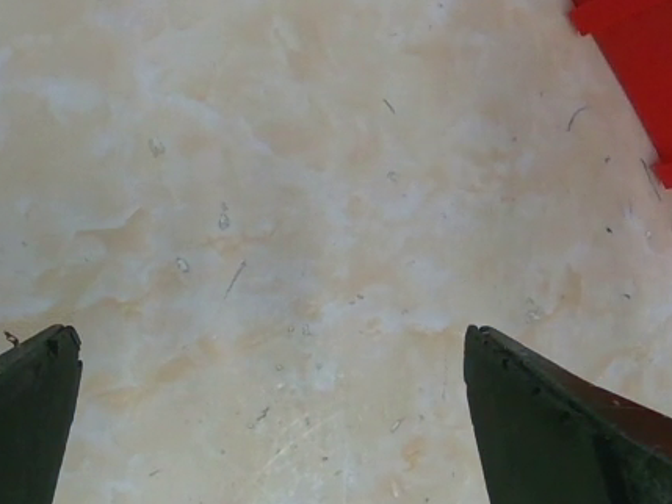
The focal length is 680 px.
Q1. Between pixel (x=289, y=79) and pixel (x=614, y=501), which is nearer the lens?
A1. Pixel (x=614, y=501).

Q2. Between pixel (x=638, y=215) and pixel (x=179, y=232), which is nearer the lens?
A2. Pixel (x=179, y=232).

Q3. Say the depth of pixel (x=389, y=133).
A3. Roughly 30.3 cm.

Q4. Checking: how far is pixel (x=395, y=337) from my camera right now?
A4. Roughly 29.8 cm.

